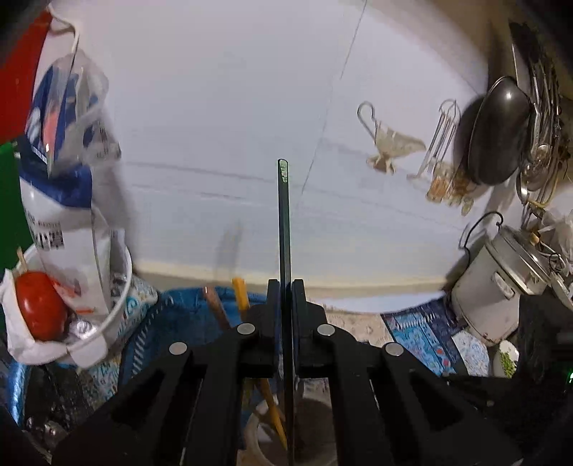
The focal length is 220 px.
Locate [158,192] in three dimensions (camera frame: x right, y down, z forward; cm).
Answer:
(-15.8, -4.7, 23.5)

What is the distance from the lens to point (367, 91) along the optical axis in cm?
21.2

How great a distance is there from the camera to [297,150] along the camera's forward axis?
0.244m

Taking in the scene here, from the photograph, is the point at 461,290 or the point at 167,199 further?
the point at 461,290

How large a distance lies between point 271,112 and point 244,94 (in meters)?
0.036

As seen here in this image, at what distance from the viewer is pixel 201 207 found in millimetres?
261

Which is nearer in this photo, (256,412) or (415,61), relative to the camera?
(256,412)

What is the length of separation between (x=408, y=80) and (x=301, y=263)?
31.8 cm

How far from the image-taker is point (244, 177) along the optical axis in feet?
0.822

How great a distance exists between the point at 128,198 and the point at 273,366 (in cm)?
27.1

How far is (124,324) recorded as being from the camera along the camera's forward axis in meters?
0.178

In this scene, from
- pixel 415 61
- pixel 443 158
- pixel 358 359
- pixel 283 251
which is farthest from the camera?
pixel 443 158

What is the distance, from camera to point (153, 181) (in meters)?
0.226

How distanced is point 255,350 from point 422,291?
1.803ft

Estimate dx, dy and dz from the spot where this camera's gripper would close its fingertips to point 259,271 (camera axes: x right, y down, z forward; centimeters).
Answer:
(-4.2, 2.9, 21.2)

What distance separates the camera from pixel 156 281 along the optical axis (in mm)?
290

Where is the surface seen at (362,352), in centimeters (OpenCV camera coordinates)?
(2.7, 4.4, 6.8)

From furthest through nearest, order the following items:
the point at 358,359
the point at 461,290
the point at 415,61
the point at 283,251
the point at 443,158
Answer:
the point at 461,290 → the point at 443,158 → the point at 415,61 → the point at 283,251 → the point at 358,359

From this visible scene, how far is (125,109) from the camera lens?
16.7 cm

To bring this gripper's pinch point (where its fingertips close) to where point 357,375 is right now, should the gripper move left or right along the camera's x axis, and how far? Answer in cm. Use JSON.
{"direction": "right", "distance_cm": 2.2}

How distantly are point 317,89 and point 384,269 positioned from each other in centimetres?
34.9

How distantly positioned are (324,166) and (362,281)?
0.831 feet

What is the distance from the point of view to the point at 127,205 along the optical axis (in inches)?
9.17

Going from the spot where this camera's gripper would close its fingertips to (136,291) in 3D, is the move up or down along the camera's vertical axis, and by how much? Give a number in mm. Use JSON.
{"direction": "down", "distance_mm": 37}

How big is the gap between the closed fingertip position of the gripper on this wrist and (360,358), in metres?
0.073

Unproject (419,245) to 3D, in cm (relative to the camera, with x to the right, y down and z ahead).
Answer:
(27.1, 2.9, 39.3)

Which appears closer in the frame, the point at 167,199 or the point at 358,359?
the point at 358,359
